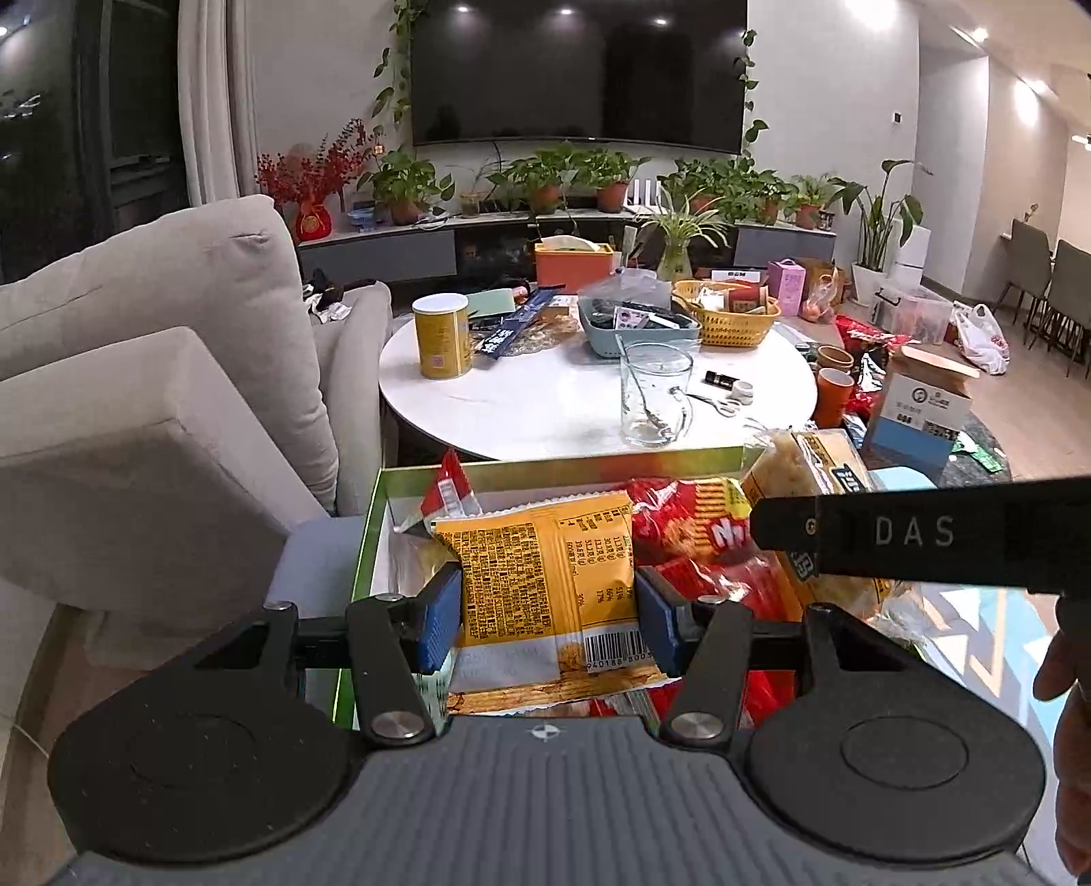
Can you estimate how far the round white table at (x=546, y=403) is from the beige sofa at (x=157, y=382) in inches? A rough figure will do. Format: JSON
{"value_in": 21}

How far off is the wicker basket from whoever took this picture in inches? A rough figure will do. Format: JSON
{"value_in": 32}

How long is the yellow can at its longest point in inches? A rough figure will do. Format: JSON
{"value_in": 5}

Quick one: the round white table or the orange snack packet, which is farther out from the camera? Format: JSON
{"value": "round white table"}

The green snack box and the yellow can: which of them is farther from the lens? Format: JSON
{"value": "yellow can"}

